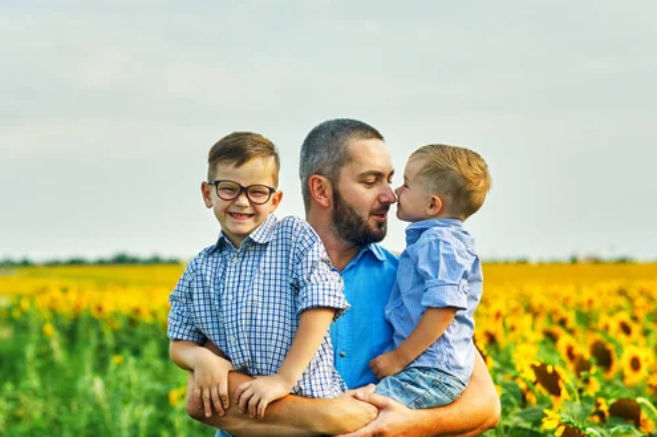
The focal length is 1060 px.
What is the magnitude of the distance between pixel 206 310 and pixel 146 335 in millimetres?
8123

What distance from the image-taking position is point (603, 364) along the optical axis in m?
4.79

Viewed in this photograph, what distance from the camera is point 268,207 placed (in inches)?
115

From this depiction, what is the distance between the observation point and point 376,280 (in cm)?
309

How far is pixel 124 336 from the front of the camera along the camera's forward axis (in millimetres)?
10942

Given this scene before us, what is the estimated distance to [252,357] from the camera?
2.88 metres

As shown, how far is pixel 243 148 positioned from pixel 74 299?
1000cm

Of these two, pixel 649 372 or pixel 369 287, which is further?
pixel 649 372

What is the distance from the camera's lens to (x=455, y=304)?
9.44 feet

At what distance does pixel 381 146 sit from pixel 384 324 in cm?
51

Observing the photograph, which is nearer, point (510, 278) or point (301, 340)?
point (301, 340)

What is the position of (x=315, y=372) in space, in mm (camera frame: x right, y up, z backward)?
(-36, -415, -2858)

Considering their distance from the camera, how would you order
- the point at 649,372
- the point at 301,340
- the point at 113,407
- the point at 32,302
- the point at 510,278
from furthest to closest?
1. the point at 510,278
2. the point at 32,302
3. the point at 113,407
4. the point at 649,372
5. the point at 301,340

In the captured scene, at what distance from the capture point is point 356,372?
2.99 meters

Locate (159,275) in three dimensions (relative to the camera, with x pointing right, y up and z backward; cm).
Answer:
(-356, -121, -2253)

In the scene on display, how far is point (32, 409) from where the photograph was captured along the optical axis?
24.7ft

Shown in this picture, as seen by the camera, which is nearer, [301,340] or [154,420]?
[301,340]

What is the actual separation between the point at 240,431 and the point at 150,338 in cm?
794

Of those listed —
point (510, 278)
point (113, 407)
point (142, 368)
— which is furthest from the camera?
point (510, 278)

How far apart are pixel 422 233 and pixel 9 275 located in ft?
77.0

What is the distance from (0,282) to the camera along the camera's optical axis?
69.6ft

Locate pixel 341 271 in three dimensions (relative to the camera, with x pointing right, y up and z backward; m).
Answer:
(0.04, -0.16, -3.10)

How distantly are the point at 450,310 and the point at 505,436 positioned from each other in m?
1.28
